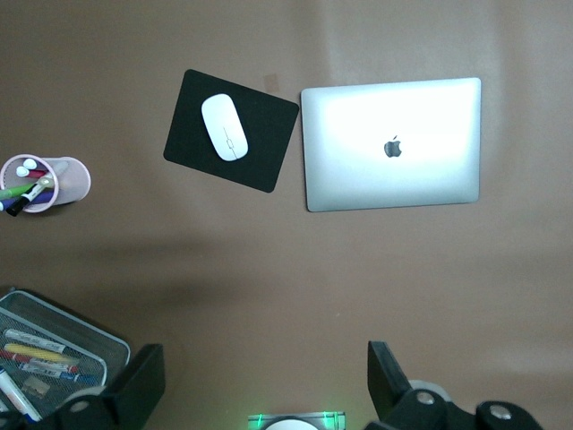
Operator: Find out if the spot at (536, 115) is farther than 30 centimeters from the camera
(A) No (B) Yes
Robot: B
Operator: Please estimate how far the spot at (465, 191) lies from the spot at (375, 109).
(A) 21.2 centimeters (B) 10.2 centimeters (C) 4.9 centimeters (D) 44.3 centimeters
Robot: A
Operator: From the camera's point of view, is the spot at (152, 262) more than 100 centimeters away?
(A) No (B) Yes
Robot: A
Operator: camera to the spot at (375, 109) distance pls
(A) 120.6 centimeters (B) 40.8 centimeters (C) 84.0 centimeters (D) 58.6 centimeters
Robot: D
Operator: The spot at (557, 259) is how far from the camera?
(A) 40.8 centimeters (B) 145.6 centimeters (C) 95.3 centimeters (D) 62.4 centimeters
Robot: D
